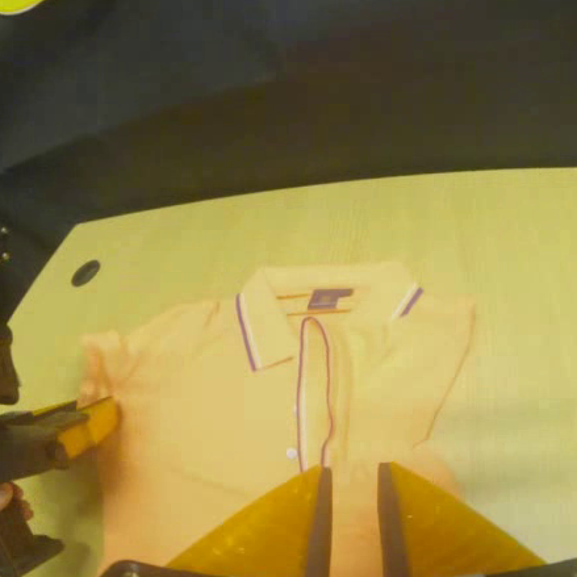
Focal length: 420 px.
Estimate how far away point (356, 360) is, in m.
0.324
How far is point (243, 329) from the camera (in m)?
0.380
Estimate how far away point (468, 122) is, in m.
0.446
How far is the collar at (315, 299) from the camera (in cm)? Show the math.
Real size ≈ 16.6 cm
Endpoints: (240, 326), (403, 268)
Size in pixels = sqrt((403 - 240)^2 + (326 - 268)^2) = 173 px
Depth = focal length * real size / size in pixels = 420 * 16.6 / 173 = 40.3 cm
